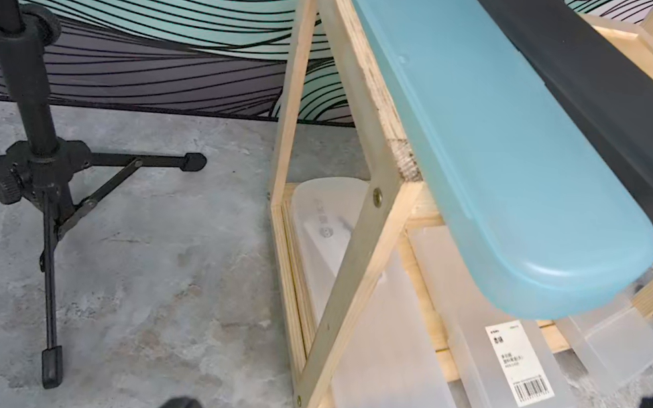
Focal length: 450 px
What's the z-distance of the surface at (560,71) from the camera?

approximately 22.8 cm

What's the z-distance of the surface at (86,14) from the camera?

approximately 42.9 cm

What's the z-distance of the surface at (242,49) from the camera?

approximately 46.4 cm

